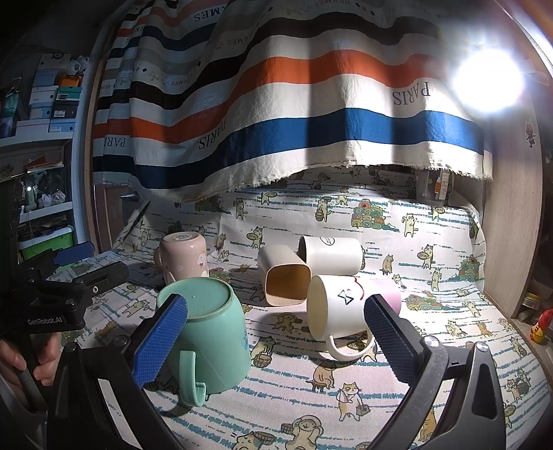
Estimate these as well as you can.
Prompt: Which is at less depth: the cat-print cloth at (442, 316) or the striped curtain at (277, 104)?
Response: the cat-print cloth

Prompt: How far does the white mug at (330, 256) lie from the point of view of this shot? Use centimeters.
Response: 36.1 centimetres

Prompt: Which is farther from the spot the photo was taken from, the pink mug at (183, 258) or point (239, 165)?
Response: point (239, 165)

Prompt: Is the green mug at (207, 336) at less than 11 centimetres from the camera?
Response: no

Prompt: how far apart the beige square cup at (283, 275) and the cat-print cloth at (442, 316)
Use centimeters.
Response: 29.0 centimetres

